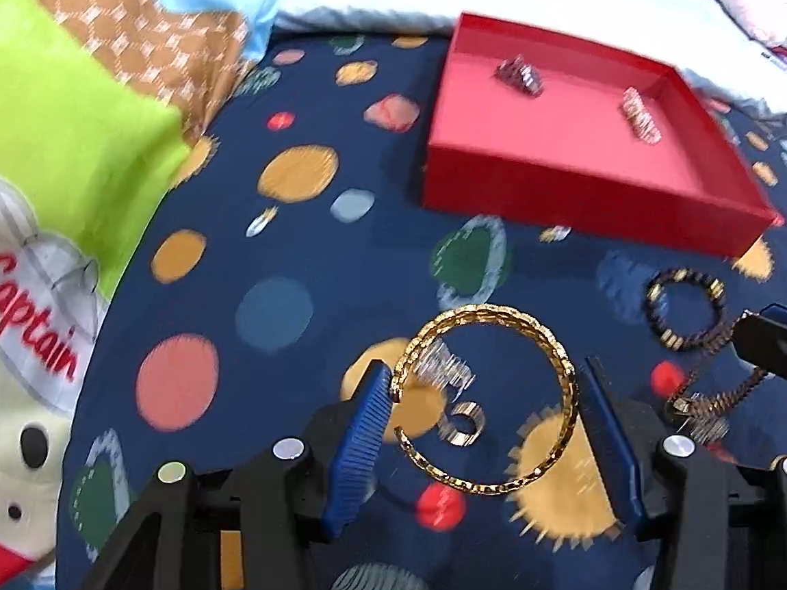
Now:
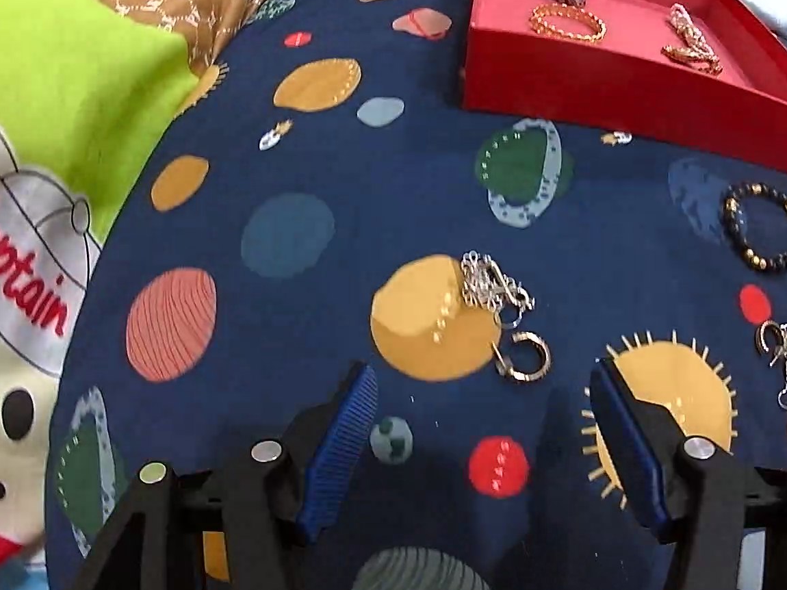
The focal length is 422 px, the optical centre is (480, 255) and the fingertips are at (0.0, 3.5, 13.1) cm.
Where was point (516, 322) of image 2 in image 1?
[456, 397]
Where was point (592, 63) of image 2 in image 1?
[538, 171]
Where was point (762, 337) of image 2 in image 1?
[671, 408]
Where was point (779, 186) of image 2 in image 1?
[704, 269]
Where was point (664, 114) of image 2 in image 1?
[601, 211]
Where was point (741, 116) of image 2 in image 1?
[672, 211]
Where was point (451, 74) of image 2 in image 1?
[414, 170]
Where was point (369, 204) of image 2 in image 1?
[342, 292]
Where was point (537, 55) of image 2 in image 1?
[489, 162]
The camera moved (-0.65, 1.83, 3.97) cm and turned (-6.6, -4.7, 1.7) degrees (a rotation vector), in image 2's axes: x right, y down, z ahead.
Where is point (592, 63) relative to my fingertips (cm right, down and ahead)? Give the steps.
Same point in image 1: (538, 171)
Lens distortion: too large to triangulate
Estimated depth ~ 17.8 cm
Right of the camera ~ 5.3 cm
Down from the camera ~ -9.0 cm
Offset = (right, down, depth) - fingertips = (5.3, -9.0, 17.8) - (0.0, 3.5, 13.1) = (5.3, -12.5, 4.7) cm
If I closed now, would that point be between the fingertips? no
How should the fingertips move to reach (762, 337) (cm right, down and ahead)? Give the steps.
Same point in image 1: (671, 408)
Lens distortion: too large to triangulate
Estimated depth ~ 15.5 cm
Right of the camera ~ 12.6 cm
Down from the camera ~ 3.7 cm
Offset = (right, down, depth) - fingertips = (12.6, 3.7, 15.5) - (0.0, 3.5, 13.1) = (12.6, 0.2, 2.4) cm
If I closed now, would that point be between the fingertips? no
